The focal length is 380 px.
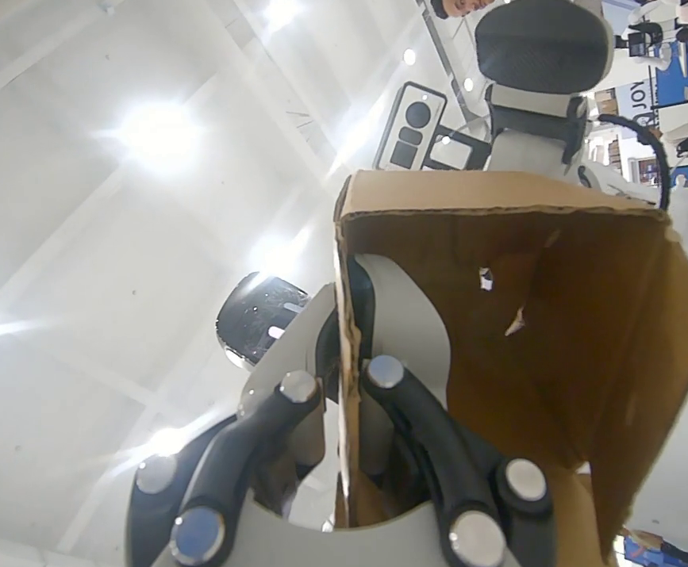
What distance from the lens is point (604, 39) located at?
0.14 meters

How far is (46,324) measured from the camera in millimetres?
3326

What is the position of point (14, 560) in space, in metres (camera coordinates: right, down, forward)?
(-3.287, 2.786, 3.415)

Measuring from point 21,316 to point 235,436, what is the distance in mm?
4255

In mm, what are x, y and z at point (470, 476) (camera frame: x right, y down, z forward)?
(22, 33, 65)

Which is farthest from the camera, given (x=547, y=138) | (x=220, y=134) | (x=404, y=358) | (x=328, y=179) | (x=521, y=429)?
(x=328, y=179)

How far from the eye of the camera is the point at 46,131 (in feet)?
10.14

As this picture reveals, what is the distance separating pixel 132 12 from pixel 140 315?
2892 mm

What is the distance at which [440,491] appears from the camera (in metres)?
0.06

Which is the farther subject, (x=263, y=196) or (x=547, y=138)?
(x=263, y=196)

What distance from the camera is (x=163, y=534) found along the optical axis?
62 millimetres

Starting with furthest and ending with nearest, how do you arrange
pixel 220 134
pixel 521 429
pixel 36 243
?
pixel 220 134, pixel 36 243, pixel 521 429

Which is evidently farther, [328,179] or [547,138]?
[328,179]

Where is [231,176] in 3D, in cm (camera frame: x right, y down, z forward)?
(-115.9, -116.6, 401.3)

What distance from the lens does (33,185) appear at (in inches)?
122.30

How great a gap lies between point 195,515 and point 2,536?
5280 mm

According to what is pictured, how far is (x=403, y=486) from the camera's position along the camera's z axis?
82 mm

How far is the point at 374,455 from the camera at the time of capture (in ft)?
0.29

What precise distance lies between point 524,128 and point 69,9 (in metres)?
4.40

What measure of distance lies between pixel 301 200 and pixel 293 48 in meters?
1.73

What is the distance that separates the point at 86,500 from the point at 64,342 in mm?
1776

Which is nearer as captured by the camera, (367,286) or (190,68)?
(367,286)

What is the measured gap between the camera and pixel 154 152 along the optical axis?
11.752 feet
